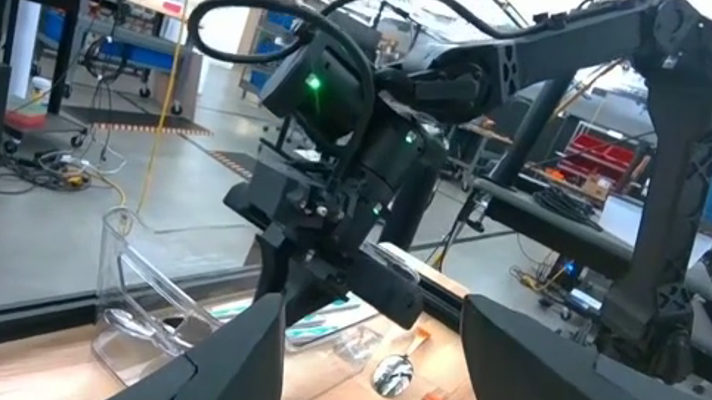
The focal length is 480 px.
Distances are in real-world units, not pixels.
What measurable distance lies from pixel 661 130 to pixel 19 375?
0.567 metres

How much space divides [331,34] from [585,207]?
858 millimetres

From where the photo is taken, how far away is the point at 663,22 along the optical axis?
1.290 ft

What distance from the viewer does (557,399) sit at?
6.9 cm

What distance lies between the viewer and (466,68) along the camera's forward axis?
36.4 centimetres

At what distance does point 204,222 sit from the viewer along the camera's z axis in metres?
2.842

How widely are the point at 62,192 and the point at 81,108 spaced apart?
154.8 centimetres

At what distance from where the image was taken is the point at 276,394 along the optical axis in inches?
3.57

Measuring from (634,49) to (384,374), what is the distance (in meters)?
0.358

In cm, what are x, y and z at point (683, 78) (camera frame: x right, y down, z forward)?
(28.2, -10.4, 43.2)

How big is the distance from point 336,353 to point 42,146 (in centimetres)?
303.8

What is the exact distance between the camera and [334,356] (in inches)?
18.20

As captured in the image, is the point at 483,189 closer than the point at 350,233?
No

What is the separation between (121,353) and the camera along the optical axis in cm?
35.2

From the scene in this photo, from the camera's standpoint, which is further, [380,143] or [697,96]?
[697,96]

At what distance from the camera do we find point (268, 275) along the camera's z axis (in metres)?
0.369

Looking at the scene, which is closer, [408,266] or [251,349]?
[251,349]

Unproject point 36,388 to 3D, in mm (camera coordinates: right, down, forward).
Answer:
(-210, 124, 295)

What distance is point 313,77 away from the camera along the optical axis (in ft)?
1.131

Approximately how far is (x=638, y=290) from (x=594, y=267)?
422mm

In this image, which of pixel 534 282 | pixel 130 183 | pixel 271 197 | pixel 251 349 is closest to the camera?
pixel 251 349

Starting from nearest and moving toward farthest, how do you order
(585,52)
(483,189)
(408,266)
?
(585,52) → (408,266) → (483,189)

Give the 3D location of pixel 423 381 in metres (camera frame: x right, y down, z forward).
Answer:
(0.069, 0.189, 0.489)
